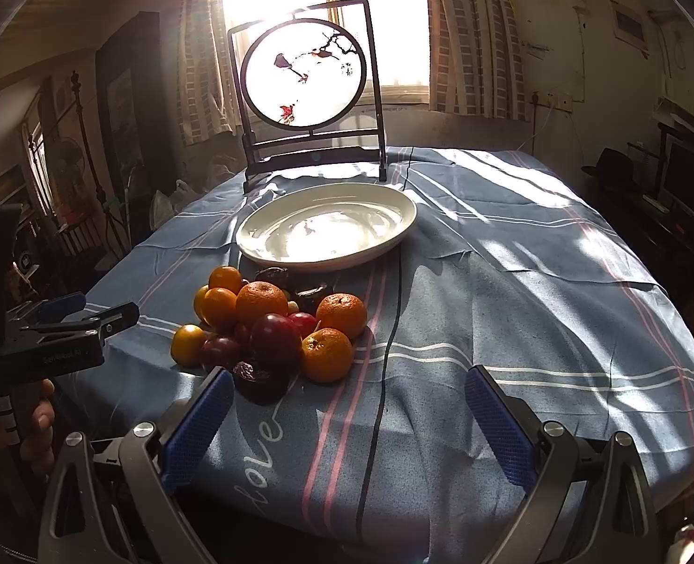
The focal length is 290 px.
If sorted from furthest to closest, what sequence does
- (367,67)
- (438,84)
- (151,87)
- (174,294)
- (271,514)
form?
(151,87) > (438,84) > (367,67) > (174,294) > (271,514)

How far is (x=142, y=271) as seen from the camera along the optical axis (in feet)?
1.36

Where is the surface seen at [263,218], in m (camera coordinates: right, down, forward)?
(-0.136, -0.104, 0.450)

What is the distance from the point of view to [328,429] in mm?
172

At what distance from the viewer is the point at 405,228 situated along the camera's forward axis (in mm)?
331

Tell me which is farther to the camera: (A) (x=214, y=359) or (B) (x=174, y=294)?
(B) (x=174, y=294)

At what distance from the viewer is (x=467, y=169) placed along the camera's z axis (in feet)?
2.09

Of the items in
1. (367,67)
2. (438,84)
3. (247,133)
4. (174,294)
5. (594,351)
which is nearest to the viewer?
(594,351)

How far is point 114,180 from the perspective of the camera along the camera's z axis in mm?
1451

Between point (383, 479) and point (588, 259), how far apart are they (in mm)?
375

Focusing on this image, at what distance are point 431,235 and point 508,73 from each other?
103.3 centimetres

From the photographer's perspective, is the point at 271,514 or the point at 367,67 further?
the point at 367,67

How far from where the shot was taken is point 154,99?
1.20 m

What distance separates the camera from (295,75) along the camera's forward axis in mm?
552

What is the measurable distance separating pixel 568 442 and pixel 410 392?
0.13 meters

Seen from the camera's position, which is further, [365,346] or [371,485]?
[365,346]

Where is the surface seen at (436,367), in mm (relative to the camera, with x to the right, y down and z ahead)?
(64, 61, 193)

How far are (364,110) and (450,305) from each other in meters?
1.25

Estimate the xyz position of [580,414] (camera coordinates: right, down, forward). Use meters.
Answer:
(0.173, 0.097, 0.143)

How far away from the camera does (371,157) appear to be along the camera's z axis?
0.65m

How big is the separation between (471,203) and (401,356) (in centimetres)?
37.2

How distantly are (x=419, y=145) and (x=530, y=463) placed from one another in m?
1.37

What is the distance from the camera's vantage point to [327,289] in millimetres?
285
